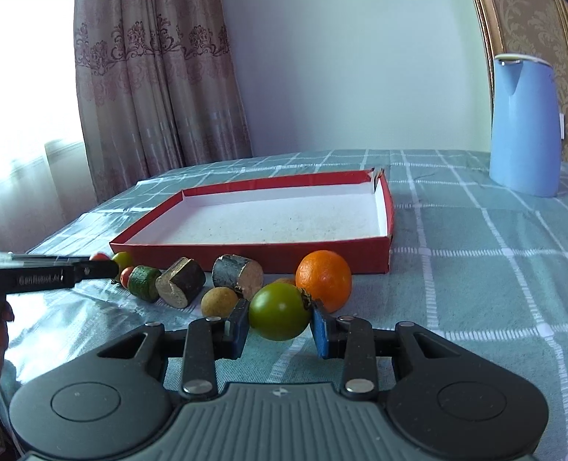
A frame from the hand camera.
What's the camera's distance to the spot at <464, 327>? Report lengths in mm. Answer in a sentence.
By my estimate, the spot at <464, 327> is 147 mm from the camera.

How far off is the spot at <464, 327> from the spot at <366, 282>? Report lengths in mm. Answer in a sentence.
The distance of the spot at <366, 282> from the spot at <464, 327> is about 89 mm.

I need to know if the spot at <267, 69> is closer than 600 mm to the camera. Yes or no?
No

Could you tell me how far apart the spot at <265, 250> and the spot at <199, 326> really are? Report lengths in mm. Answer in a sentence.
A string stretched from the spot at <265, 250> to the spot at <199, 326> would measure 145 mm.

